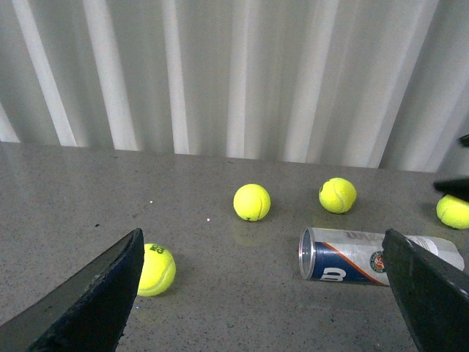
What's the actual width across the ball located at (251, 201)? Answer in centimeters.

I'd put it at 6.5 centimeters.

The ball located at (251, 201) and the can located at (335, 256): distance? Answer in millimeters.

Around 170 millimeters.

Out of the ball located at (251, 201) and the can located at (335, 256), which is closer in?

The can, I think.

